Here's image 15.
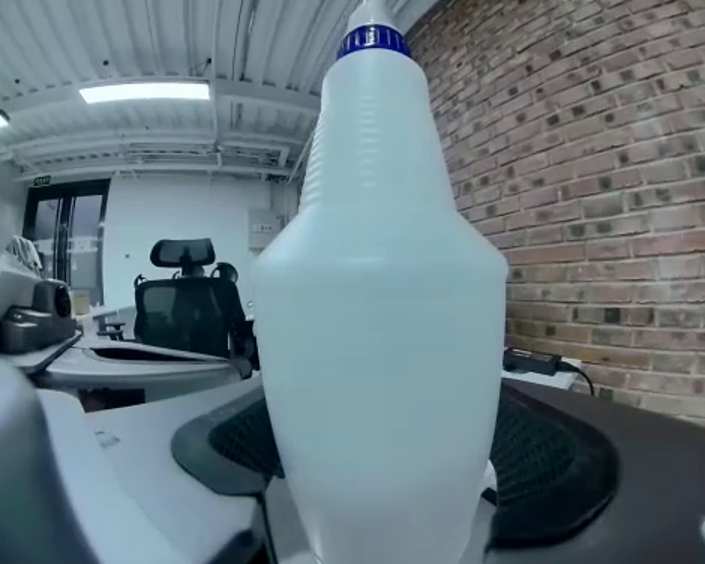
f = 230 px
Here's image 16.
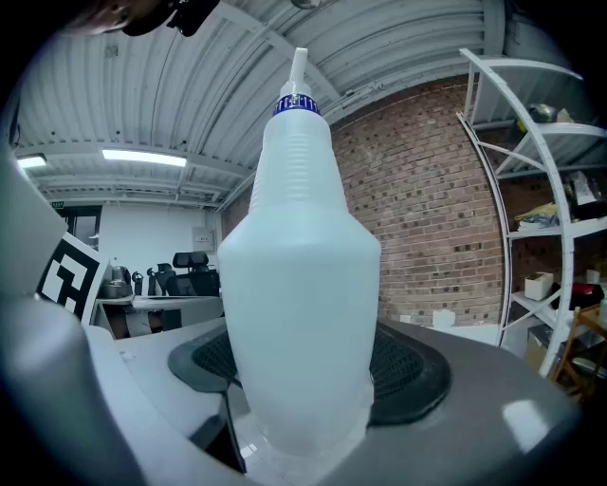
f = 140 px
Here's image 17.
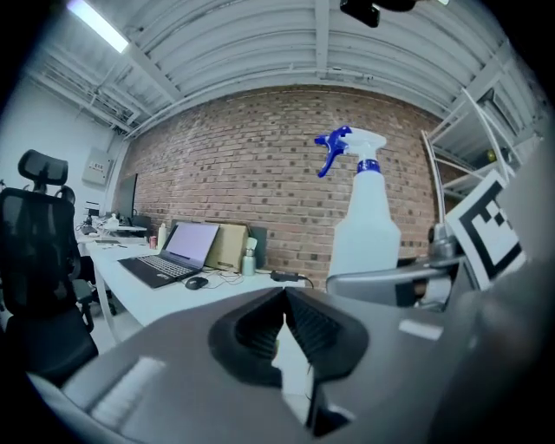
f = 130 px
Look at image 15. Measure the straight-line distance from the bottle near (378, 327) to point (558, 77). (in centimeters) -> 91.4cm
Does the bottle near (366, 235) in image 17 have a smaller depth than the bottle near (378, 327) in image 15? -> no
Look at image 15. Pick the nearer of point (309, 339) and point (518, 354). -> point (309, 339)
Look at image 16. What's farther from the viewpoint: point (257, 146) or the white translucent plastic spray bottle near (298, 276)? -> point (257, 146)
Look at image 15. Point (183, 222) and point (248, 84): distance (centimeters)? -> 218.3cm
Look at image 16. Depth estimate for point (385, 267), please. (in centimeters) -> 107.1cm
